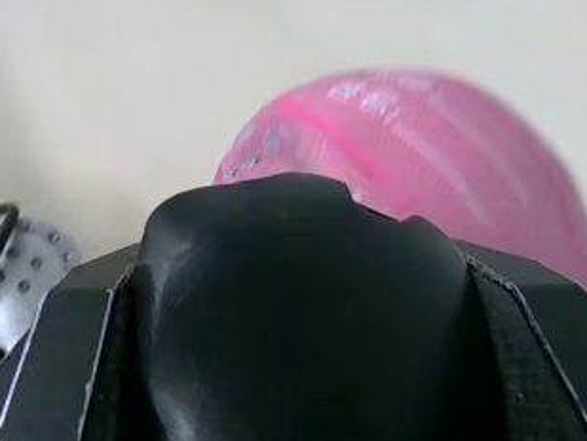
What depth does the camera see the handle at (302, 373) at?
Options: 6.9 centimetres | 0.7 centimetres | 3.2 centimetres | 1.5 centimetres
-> 6.9 centimetres
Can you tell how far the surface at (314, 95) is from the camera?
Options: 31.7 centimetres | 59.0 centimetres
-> 31.7 centimetres
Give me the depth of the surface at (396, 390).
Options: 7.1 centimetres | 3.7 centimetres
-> 7.1 centimetres
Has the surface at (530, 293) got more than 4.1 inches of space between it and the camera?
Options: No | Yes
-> No
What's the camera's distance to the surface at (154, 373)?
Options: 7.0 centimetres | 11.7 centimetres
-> 7.0 centimetres
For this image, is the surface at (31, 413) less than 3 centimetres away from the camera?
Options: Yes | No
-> No
